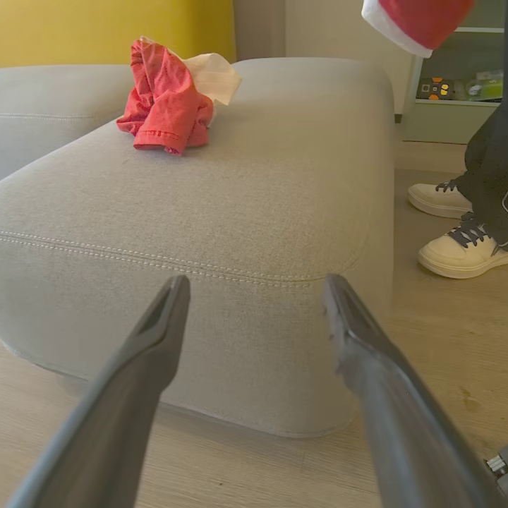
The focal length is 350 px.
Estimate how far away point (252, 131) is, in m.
0.518
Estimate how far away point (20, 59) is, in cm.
124.2
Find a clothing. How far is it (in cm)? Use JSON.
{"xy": [166, 117], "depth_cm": 43.3}
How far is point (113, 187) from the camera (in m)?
0.414
